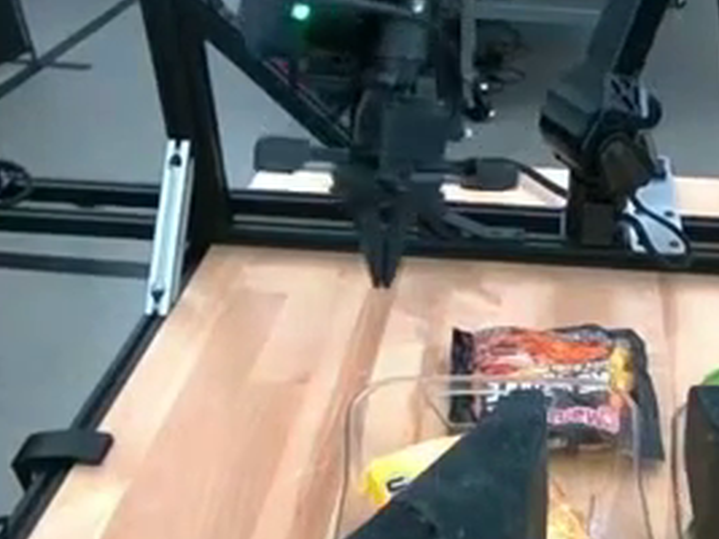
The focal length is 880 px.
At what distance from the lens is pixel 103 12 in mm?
3885

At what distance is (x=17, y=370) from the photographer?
2047mm

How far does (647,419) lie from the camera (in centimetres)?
60.1

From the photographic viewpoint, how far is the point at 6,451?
72.33 inches

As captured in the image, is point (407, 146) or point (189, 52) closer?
point (407, 146)

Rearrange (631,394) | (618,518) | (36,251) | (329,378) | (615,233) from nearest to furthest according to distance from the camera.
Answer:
1. (618,518)
2. (631,394)
3. (329,378)
4. (615,233)
5. (36,251)

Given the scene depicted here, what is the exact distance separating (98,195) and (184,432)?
0.348 m

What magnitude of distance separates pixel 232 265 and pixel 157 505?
0.279 metres

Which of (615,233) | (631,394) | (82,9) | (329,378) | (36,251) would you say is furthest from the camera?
(82,9)

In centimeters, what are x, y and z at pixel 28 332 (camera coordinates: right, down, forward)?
(-73.6, 14.5, 215.5)

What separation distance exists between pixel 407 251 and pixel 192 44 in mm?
256

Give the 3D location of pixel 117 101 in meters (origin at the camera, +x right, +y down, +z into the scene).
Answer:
(-0.798, -0.572, 3.154)

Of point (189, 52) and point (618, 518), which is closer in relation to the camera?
point (618, 518)

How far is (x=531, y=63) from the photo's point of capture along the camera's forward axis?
3.315 m

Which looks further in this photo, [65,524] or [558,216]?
[558,216]

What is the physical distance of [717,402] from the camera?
0.093m

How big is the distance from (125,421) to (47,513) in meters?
0.086

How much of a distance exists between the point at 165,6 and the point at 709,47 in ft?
10.618

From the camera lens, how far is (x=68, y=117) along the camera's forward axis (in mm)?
3063

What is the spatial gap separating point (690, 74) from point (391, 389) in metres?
2.959

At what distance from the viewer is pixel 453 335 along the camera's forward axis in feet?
2.217

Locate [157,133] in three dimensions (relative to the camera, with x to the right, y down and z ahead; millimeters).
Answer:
(-623, -435, 2947)

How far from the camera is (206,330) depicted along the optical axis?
2.459 feet
